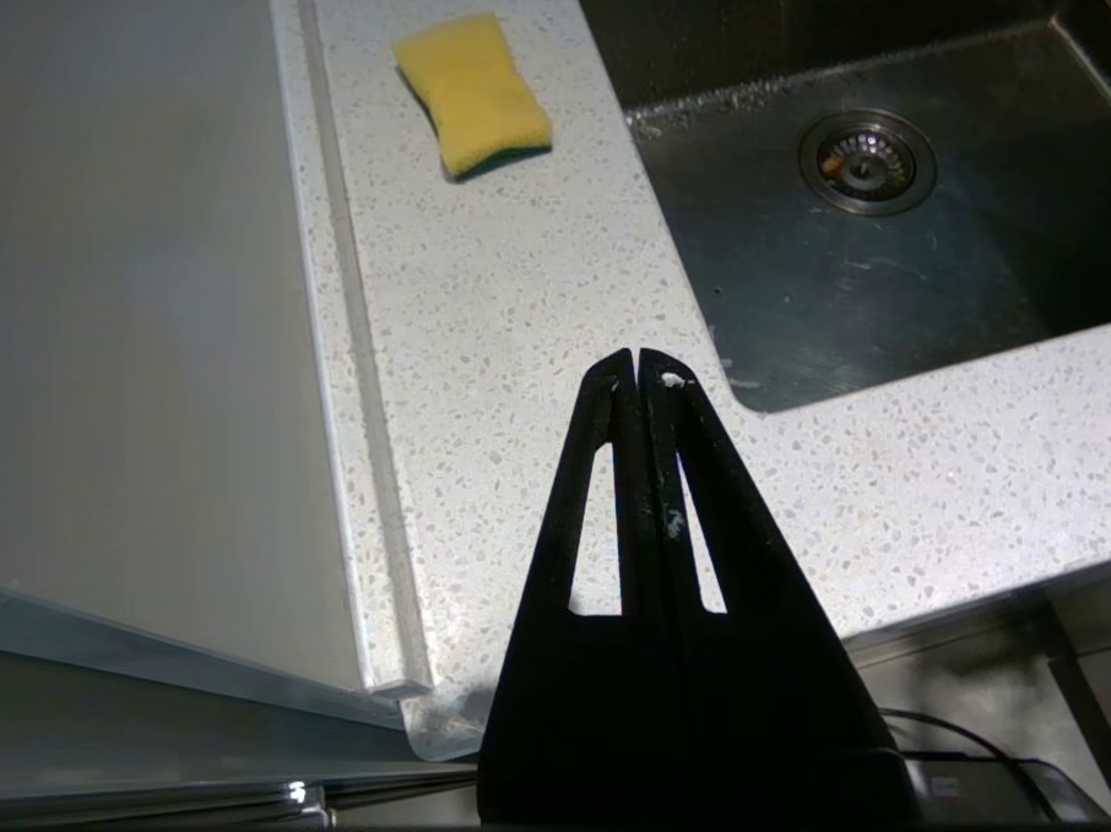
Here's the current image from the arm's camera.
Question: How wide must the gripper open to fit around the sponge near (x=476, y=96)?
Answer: About 5.6 cm.

